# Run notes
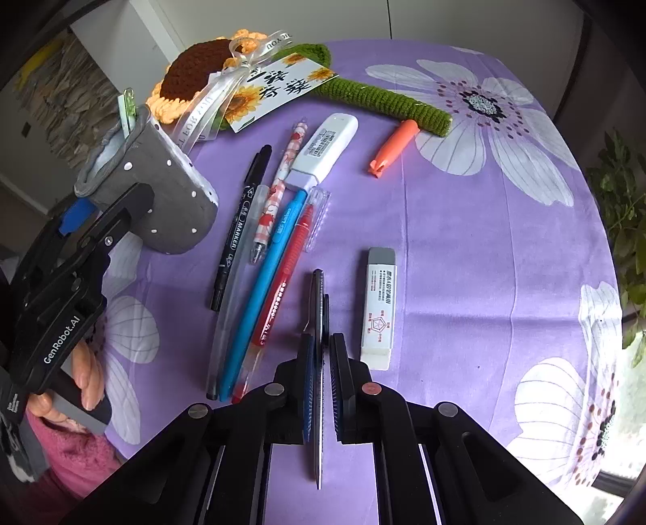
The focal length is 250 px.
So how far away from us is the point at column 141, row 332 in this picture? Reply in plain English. That's 6.2 inches.
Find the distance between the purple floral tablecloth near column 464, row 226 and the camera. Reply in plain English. That's 5.4 inches.
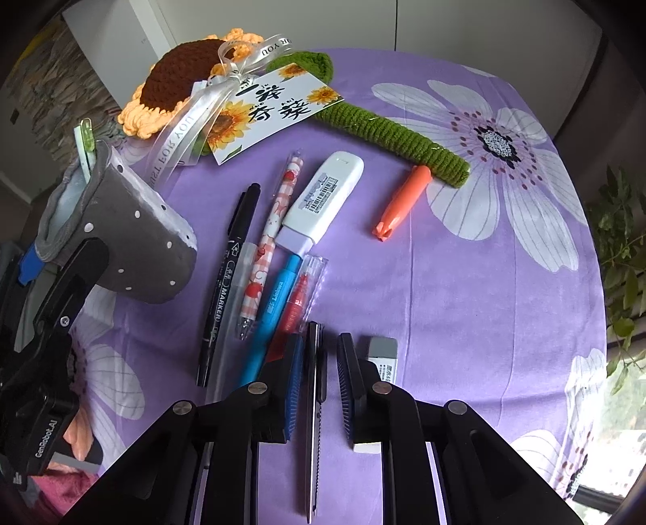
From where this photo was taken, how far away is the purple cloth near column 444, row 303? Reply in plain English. It's roughly 5.2 inches from the lens.
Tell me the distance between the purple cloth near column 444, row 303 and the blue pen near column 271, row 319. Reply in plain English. My estimate is 3.9 inches.
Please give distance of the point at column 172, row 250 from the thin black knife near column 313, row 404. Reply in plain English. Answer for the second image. ~4.7 inches
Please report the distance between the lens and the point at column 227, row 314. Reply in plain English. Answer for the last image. Estimated at 5.4 inches.
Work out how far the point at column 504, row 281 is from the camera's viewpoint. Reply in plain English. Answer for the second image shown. About 5.2 inches.
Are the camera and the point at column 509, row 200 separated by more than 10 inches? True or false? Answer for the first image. false
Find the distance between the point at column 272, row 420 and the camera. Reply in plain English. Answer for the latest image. I'd estimate 2.7 inches.
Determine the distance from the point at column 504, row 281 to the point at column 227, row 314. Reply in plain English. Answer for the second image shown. I get 6.9 inches.
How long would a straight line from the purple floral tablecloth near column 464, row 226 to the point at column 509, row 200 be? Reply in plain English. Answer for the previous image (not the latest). Close to 2.0 inches.
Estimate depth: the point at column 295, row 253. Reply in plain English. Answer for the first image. I'd estimate 5.8 inches.
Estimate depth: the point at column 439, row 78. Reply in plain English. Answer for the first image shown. I'd estimate 7.7 inches.
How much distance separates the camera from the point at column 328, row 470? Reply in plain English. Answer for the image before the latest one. Around 4.2 inches.
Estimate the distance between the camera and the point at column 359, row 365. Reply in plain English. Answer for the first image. That's 3.7 inches.
